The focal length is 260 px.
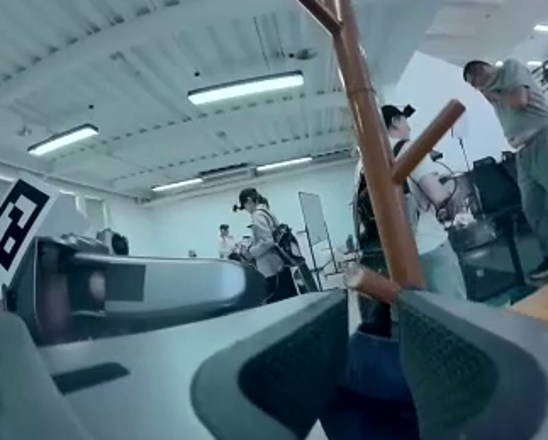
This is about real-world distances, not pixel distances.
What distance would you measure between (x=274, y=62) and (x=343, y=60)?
2910mm

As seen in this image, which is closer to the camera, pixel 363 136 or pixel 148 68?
pixel 363 136

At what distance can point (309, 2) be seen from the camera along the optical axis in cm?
20.8

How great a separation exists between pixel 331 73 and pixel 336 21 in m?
3.277

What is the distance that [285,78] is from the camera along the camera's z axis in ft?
8.019

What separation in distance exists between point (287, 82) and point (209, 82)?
1.051 m

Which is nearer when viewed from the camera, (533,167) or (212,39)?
(533,167)

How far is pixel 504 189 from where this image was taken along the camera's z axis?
2.410 meters

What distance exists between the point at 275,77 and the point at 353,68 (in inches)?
100.43

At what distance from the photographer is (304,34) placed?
217.2 centimetres

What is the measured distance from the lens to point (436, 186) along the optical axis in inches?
39.36

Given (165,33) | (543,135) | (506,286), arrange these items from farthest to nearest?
(165,33) > (506,286) > (543,135)

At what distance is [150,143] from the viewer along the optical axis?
442.3 centimetres

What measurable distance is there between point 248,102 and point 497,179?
12.256 ft

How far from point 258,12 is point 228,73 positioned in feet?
3.788

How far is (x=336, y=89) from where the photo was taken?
3.405m

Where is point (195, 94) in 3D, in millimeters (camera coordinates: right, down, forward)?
(-882, -1264, 2598)

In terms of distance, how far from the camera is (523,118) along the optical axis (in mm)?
958

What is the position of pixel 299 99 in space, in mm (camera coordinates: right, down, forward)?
(305, -1797, 3619)

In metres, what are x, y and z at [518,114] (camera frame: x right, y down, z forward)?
(1.441, -0.612, 0.982)

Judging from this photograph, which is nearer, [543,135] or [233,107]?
[543,135]

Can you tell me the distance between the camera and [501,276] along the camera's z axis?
4.930 ft

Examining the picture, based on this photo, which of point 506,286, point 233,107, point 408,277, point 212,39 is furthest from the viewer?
point 233,107
